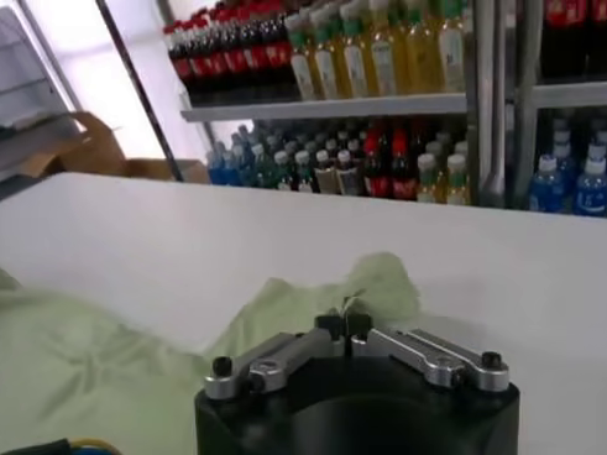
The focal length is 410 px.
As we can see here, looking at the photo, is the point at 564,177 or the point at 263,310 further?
the point at 564,177

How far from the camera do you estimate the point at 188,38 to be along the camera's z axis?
1.140m

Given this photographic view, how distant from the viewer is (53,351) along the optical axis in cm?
33.7

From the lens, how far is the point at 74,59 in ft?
8.475

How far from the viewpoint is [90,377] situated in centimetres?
29.9

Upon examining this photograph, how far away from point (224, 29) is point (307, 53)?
0.844 feet

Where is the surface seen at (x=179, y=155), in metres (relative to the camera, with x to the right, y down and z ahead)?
(-0.743, -0.437, 2.544)

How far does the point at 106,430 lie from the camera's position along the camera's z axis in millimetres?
259

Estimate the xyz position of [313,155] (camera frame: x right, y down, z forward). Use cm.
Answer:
(3.0, -20.2, 115.5)

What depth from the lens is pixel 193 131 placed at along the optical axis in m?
2.311

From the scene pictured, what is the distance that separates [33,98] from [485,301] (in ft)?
10.961

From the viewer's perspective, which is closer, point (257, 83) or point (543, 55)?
point (543, 55)

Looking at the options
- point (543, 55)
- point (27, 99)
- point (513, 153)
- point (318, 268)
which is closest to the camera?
point (318, 268)

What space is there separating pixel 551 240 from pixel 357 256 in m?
0.145

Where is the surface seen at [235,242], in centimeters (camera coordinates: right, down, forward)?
(-6.5, 1.5, 40.3)

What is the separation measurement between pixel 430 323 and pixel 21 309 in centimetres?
37.2

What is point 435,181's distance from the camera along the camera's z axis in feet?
3.041

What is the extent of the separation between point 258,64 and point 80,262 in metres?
0.751

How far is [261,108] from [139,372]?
91.7 cm

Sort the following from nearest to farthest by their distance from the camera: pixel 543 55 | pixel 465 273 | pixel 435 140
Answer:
pixel 465 273
pixel 543 55
pixel 435 140

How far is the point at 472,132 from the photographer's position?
0.749m

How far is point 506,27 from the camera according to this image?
642 millimetres

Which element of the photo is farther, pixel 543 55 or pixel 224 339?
pixel 543 55
